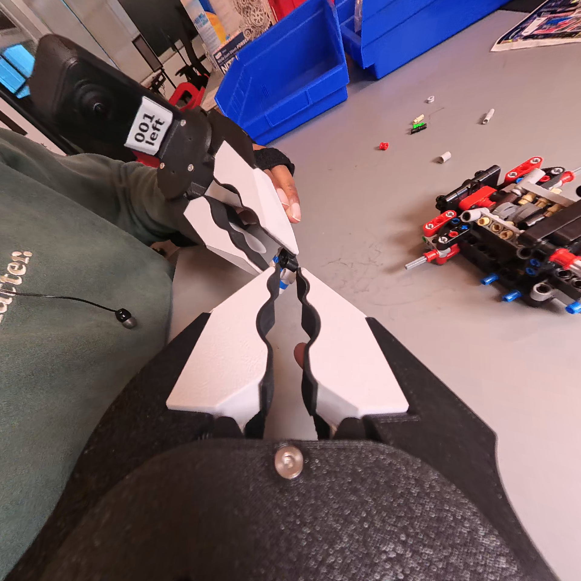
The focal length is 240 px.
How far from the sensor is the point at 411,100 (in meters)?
0.323

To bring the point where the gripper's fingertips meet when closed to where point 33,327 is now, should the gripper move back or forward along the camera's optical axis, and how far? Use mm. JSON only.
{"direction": "forward", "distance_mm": 42}

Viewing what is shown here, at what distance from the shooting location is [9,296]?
0.195 metres

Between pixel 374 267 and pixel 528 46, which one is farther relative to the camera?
pixel 528 46

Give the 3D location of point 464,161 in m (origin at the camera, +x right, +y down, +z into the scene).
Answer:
(0.164, -0.121, 0.229)

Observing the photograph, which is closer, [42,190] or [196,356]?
[196,356]

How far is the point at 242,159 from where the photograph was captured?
0.172 m

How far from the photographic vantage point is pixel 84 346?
21.4 cm

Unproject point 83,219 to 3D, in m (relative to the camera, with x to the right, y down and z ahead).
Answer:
(-0.237, -0.082, 0.280)

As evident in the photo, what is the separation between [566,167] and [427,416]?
0.244 metres

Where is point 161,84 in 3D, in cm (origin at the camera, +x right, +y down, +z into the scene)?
(-229.7, -367.1, 433.9)

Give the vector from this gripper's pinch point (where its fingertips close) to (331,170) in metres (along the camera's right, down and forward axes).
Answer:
(0.055, -0.144, 0.170)

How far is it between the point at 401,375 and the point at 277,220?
122mm

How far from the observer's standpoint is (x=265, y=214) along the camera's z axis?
16.1 cm

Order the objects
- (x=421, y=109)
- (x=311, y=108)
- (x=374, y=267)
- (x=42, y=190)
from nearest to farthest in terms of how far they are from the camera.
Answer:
(x=374, y=267) < (x=42, y=190) < (x=421, y=109) < (x=311, y=108)

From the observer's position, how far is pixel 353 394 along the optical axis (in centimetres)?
6.7

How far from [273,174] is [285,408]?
189 mm

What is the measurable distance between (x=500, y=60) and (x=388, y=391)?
16.66 inches

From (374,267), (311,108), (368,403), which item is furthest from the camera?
(311,108)

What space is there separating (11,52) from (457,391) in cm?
762.9

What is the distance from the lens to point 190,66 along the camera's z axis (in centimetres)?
340.5

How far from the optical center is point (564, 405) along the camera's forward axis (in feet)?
0.397

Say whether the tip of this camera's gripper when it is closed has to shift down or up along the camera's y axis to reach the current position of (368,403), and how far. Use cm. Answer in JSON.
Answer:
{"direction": "down", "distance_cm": 4.4}

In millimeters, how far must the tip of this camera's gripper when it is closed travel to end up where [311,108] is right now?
391

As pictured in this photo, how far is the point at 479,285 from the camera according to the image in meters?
0.168

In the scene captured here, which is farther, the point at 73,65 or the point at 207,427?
the point at 73,65

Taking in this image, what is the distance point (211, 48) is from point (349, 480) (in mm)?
1280
